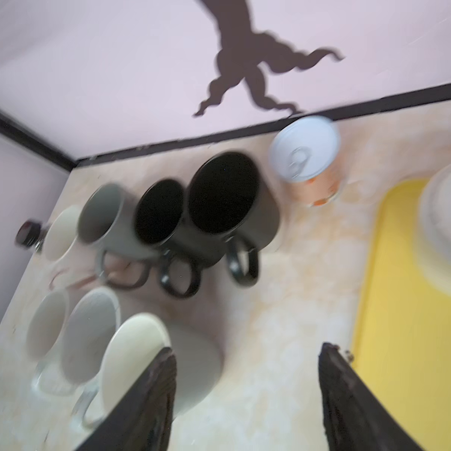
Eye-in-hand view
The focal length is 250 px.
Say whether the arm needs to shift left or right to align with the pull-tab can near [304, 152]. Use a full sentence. Aligning the TCP with the pull-tab can near [304, 152] requires a shift to the right.
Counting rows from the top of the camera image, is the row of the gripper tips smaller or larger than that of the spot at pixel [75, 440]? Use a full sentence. The row number is smaller for the gripper tips.
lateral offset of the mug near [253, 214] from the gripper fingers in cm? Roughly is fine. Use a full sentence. The left/right gap between the gripper fingers and the mug near [253, 214] measures 1cm to the right.
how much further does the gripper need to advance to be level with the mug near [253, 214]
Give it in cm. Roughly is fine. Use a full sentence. The gripper's remaining advance to be level with the mug near [253, 214] is 14cm.
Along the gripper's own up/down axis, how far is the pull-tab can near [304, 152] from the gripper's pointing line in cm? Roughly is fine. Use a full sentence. The vertical component of the pull-tab can near [304, 152]'s offset from the gripper axis, in the wrist image, is 2cm up.
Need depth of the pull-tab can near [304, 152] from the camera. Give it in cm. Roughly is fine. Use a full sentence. The range from the camera to the pull-tab can near [304, 152] is 27cm.
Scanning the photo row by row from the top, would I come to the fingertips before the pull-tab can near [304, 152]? No.
